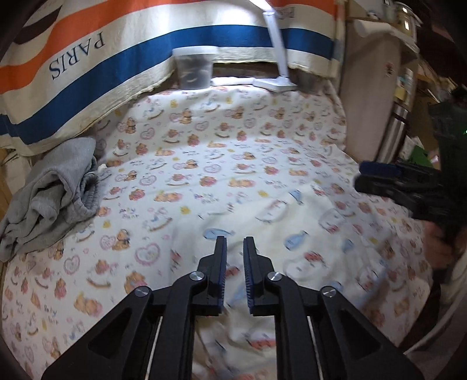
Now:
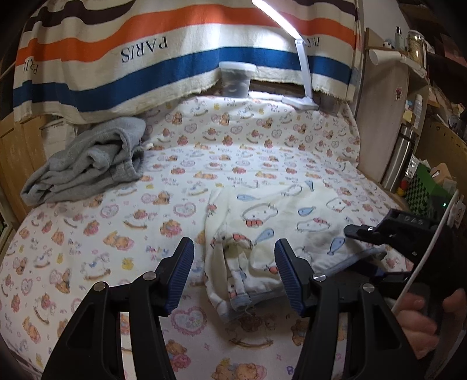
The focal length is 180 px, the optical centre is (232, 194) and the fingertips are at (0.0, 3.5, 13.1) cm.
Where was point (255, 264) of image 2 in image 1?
[234, 334]
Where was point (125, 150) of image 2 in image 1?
[69, 191]
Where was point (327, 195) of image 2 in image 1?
[319, 208]
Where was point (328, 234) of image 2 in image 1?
[324, 279]
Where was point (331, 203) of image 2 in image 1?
[324, 219]
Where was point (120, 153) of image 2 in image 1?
[66, 194]
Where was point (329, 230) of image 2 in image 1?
[324, 273]
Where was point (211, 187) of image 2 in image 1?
[176, 214]
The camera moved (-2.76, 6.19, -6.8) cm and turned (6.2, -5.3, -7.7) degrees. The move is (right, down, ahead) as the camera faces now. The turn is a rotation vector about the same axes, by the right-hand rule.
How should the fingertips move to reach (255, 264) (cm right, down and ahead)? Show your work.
In image 1: (234, 334)
Lens distortion: too large to triangulate
Estimated depth: about 17.3 cm
Right of the camera: about 2.3 cm
Down from the camera: about 7.2 cm
From the fingertips = (right, down, depth) - fingertips = (2.3, 7.2, 17.3) - (0.0, 3.5, 13.1) = (2.3, 3.7, 4.2) cm
Would the fingertips close on that exact spot? no
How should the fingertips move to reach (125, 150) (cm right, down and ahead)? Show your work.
In image 1: (69, 191)
Lens distortion: large, but it mostly cancels out here
With the camera's turn undone = (69, 191) rotated by (-6.2, 5.3, 7.7) degrees = (98, 191)
Parallax in y = 191 - 150 = 41 px
Pixels from centre = 191 - 194 = -3 px
Depth = (focal length * move down - pixels from centre * move ahead) / parallax = (180 * 6.19 - (-3) * (-6.8)) / 41 = (1114.2 - 20.4) / 41 = 1093.8 / 41 = 26.7 cm
Right of the camera: about -18.7 cm
Down from the camera: about -7.7 cm
From the fingertips = (right, down, depth) - fingertips = (-18.7, -7.7, 26.7) - (0.0, 3.5, 13.1) = (-18.7, -11.2, 13.6) cm
Would the fingertips close on that exact spot? no
